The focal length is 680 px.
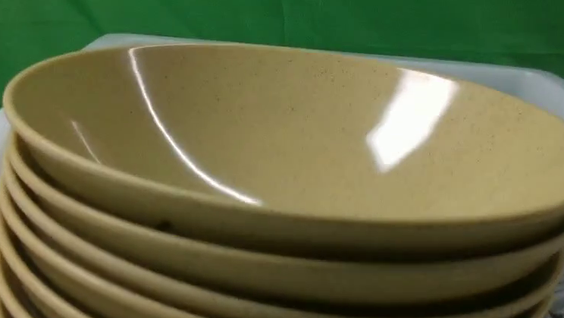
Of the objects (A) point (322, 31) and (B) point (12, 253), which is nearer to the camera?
(B) point (12, 253)

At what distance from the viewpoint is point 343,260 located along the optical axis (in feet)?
0.593

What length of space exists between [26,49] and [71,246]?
53.2 centimetres

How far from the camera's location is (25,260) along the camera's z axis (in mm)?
219

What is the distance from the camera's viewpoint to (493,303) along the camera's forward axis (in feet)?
0.675

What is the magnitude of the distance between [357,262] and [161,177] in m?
0.157

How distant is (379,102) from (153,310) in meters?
0.203

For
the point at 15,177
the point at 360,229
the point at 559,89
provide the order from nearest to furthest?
the point at 360,229 → the point at 15,177 → the point at 559,89

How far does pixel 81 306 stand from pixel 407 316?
0.318 ft

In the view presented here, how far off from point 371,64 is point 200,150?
101 mm

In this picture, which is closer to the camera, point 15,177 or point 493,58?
point 15,177

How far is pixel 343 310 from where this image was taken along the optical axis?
18.7cm

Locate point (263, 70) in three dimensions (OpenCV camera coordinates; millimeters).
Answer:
(-10, -46, 359)

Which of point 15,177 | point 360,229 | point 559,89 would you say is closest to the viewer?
point 360,229

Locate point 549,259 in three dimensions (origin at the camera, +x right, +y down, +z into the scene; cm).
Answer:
(8.8, 3.3, 22.6)

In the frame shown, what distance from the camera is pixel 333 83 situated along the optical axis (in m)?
0.362

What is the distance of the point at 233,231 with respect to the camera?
175 mm

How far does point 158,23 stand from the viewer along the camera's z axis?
2.207 feet

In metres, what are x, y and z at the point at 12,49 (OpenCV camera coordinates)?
(-0.262, -0.106, 0.673)

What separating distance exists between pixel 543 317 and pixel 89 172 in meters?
0.154

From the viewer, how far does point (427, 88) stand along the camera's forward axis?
1.136 ft

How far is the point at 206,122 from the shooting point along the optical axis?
1.120 feet

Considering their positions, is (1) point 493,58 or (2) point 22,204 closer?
(2) point 22,204
